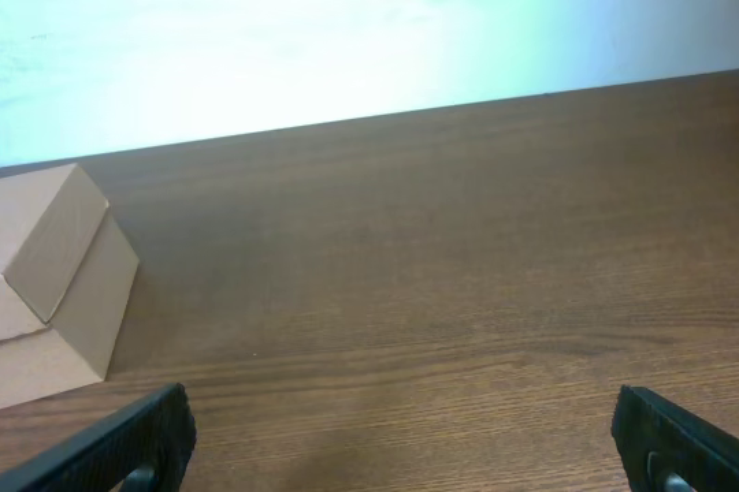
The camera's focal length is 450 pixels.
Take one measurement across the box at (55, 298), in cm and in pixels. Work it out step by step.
Actual size ≈ 15.9 cm
Edge pixels: (55, 168), (55, 392)
Size in pixels = 392 - 168 = 224 px
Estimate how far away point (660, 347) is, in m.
0.279
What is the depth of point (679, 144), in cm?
47.1
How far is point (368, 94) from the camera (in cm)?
58.9
